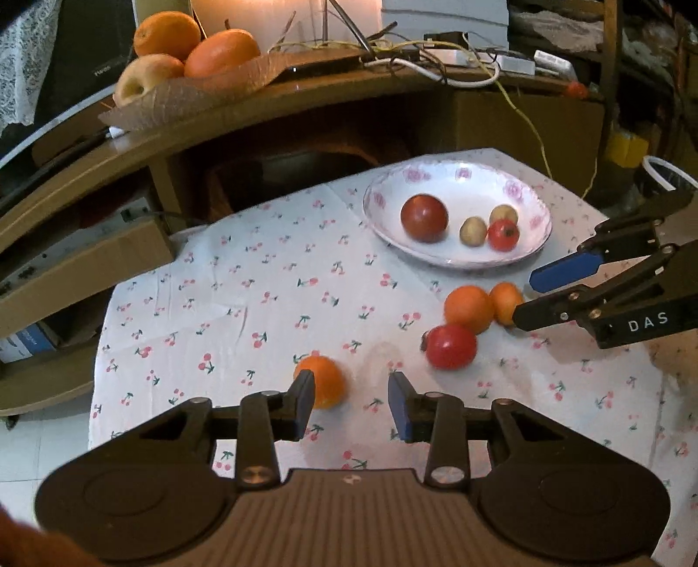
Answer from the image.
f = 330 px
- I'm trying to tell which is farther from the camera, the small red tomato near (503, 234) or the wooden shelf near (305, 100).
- The wooden shelf.
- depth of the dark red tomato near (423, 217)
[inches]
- 10.5 in.
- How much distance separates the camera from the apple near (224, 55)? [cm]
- 23.2 cm or so.
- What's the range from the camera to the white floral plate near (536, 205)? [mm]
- Around 276 mm.
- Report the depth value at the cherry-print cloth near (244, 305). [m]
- 0.264 m from the camera.
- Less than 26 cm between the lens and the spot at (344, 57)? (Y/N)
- N
